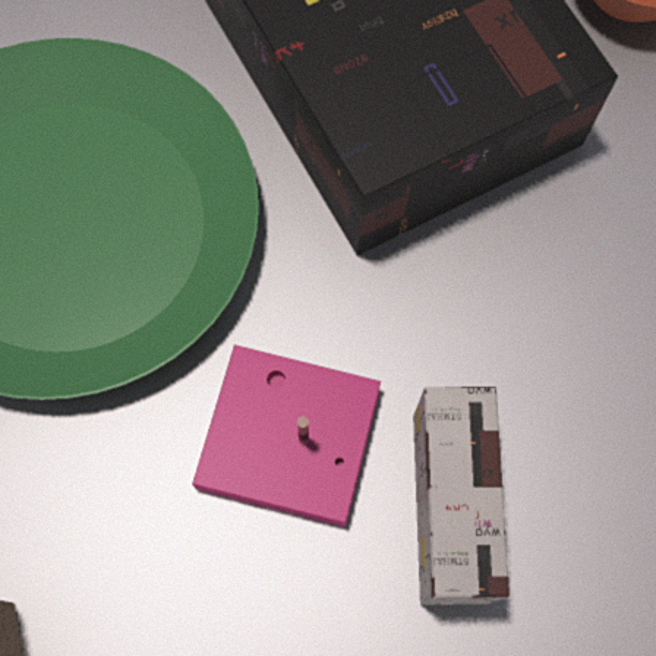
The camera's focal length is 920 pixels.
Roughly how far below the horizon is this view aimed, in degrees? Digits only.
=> 70
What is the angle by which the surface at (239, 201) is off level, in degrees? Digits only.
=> 31
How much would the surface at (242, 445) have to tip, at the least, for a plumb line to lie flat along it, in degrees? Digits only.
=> 90
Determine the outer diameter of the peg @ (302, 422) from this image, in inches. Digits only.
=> 0.2
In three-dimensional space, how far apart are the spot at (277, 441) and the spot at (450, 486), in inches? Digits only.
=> 3.2
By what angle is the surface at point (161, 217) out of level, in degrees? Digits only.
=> 0
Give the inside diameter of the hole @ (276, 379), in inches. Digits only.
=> 0.3
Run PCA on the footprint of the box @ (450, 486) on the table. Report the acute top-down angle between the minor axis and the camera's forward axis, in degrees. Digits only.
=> 89
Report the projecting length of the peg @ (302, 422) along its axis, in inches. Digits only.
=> 1.2
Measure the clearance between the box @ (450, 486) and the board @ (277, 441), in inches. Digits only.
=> 0.7
